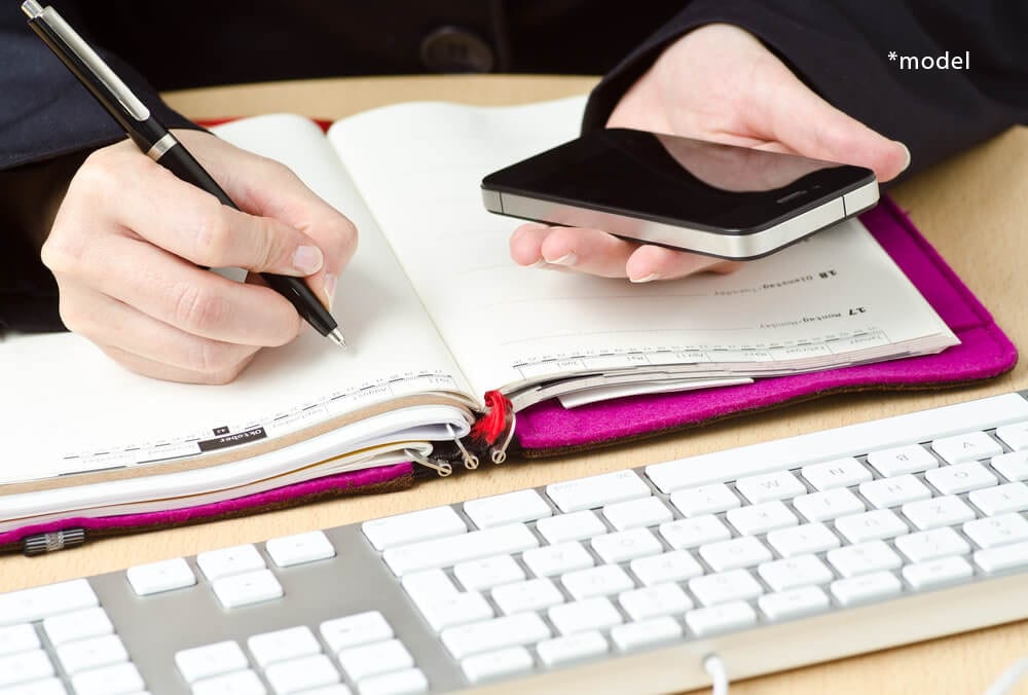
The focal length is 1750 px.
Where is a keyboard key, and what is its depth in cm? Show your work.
Position in the image: (459, 548)
Endpoints: (387, 562), (535, 536)
Size in pixels = √((535 − 387)² + (562 − 536)²) = 150 px
True size ≈ 3.9 cm
Depth = focal length × true size ÷ size in pixels = 1750 × 3.9 ÷ 150 = 45.5 cm
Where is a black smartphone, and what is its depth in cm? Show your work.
Position in the image: (680, 193)
Endpoints: (482, 181), (877, 199)
Size in pixels = √((877 − 482)² + (199 − 181)²) = 395 px
True size ≈ 12.2 cm
Depth = focal length × true size ÷ size in pixels = 1750 × 12.2 ÷ 395 = 54.1 cm
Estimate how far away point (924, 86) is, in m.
0.65
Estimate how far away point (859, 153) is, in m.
0.55
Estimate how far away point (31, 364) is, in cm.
54.9
